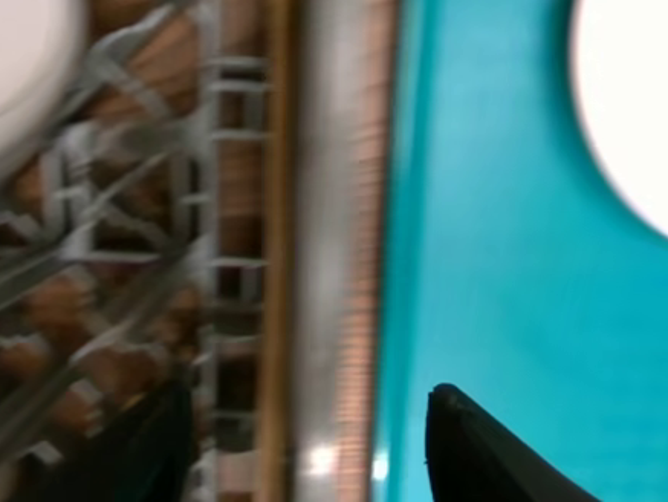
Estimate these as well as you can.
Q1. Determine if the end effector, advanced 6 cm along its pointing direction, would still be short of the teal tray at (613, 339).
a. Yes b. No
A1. a

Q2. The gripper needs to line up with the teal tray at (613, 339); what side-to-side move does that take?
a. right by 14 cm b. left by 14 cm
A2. a

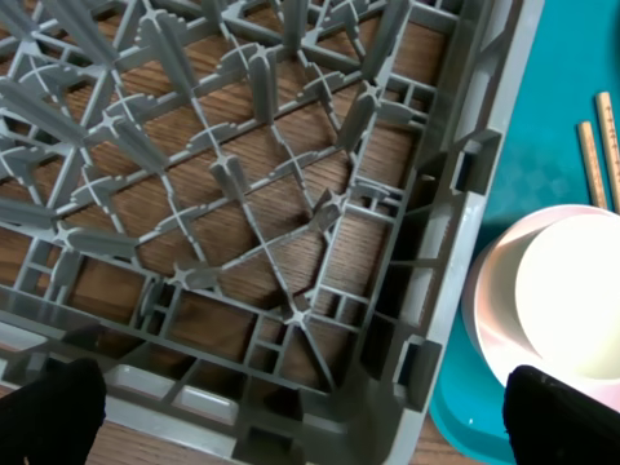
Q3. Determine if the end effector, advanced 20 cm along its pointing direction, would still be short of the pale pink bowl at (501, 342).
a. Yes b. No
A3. b

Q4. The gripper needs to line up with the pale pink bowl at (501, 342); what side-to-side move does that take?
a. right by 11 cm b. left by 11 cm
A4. a

